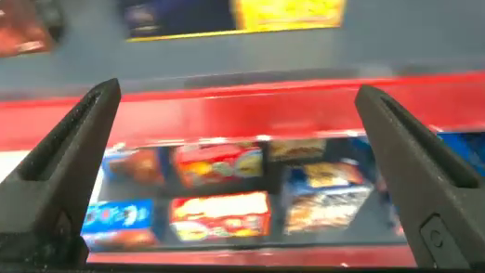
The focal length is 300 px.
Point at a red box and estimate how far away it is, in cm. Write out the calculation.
Position in the image: (220, 216)
Edges: (171, 221), (270, 212)
Apparent size = √((270 − 171)² + (221 − 212)²) = 99 px
Real size ≈ 14.9 cm
Depth = focal length × real size / apparent size = 300 × 14.9 / 99 = 45.2 cm
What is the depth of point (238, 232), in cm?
48.3
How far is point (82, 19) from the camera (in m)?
0.277
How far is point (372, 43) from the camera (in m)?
0.225
